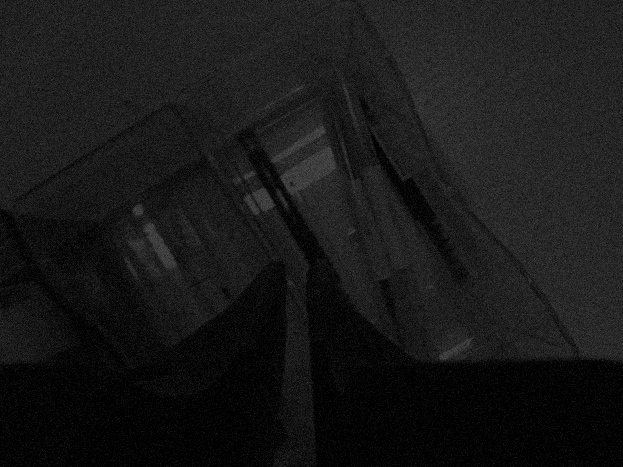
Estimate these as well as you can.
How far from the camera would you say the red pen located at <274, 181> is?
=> 0.253 meters from the camera.
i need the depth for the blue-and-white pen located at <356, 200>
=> The depth is 0.252 meters.
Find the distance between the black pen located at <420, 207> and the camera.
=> The camera is 0.248 meters from the black pen located at <420, 207>.
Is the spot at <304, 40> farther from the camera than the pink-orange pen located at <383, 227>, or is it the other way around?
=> The pink-orange pen located at <383, 227> lies farther out.
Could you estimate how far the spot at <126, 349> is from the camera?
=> About 0.226 meters from the camera.
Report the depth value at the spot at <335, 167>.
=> About 0.258 meters.
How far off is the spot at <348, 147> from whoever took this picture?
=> 0.250 meters or so.
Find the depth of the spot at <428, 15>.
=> 0.257 meters, roughly.
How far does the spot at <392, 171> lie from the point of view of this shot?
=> Depth: 0.249 meters.
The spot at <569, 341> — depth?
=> 0.245 meters from the camera.
